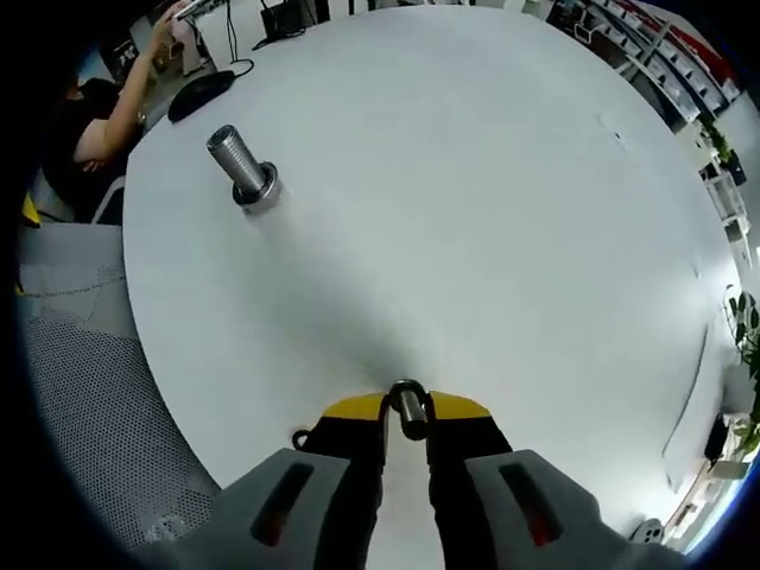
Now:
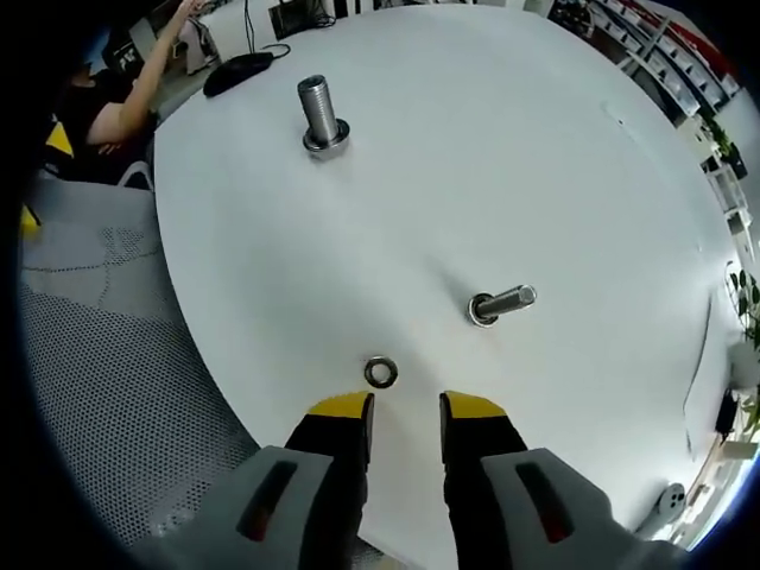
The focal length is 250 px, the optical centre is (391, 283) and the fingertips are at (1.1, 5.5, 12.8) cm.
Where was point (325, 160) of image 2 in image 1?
[258, 213]
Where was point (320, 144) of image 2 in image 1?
[251, 194]
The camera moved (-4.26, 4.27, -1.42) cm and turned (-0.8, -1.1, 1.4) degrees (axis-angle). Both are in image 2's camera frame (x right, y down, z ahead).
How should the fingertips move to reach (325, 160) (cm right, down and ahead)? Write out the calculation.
In image 1: (258, 213)
Lens distortion: too large to triangulate
Depth by eye ≈ 17.9 cm
Right of the camera ≈ -5.3 cm
Down from the camera ≈ -9.9 cm
From the fingertips = (right, down, depth) − fingertips = (-5.3, -9.9, 17.9) − (1.1, 5.5, 12.8) = (-6.4, -15.4, 5.1) cm
Would the fingertips close on that exact spot? no
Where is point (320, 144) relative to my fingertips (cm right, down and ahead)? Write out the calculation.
In image 1: (251, 194)
Lens distortion: too large to triangulate
Depth by eye ≈ 15.8 cm
Right of the camera ≈ -5.3 cm
Down from the camera ≈ -10.2 cm
From the fingertips = (right, down, depth) − fingertips = (-5.3, -10.2, 15.8) − (1.1, 5.5, 12.8) = (-6.4, -15.7, 3.0) cm
Would the fingertips close on that exact spot? no
